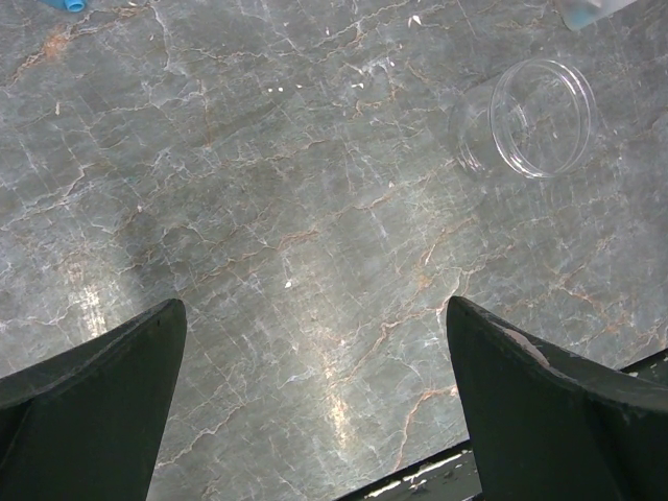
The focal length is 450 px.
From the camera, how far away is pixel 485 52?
0.366 metres

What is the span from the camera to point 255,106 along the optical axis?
297 mm

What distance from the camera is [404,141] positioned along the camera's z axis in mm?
339

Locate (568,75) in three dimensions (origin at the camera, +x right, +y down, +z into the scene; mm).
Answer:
(205, -153, 399)

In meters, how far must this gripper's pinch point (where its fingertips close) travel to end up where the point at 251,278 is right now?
0.157

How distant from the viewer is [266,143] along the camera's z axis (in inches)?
11.83

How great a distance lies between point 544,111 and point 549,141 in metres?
0.026

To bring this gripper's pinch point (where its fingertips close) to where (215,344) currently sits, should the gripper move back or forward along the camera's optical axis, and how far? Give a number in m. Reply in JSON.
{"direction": "forward", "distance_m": 0.141}

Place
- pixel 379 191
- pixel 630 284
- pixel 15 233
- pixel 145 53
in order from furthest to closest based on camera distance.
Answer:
pixel 630 284 > pixel 379 191 > pixel 145 53 > pixel 15 233

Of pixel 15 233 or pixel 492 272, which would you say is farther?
pixel 492 272

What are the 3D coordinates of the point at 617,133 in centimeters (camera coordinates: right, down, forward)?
(26.1, -10.8, 42.1)

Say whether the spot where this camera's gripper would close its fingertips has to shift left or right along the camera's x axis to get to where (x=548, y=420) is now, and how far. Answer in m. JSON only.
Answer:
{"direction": "right", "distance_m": 0.046}

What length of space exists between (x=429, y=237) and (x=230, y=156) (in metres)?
0.160

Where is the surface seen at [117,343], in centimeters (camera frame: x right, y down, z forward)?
(-4.9, 2.1, 10.0)

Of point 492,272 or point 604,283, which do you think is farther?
point 604,283

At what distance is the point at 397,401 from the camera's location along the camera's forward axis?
33.9 cm

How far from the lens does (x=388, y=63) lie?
1.095ft

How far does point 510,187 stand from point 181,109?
0.263 m

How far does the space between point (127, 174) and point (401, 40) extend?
218 mm

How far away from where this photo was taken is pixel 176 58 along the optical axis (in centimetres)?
27.9

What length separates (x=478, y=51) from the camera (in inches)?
14.29

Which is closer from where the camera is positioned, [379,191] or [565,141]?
[379,191]

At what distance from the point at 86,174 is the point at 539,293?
355mm

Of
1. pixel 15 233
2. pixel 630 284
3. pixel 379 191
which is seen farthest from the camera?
pixel 630 284

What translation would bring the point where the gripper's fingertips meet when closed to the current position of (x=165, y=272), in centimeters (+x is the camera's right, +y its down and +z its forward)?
(-9.9, -0.5, 12.9)

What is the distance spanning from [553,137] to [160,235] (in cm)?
33.1

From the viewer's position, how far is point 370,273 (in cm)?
33.0
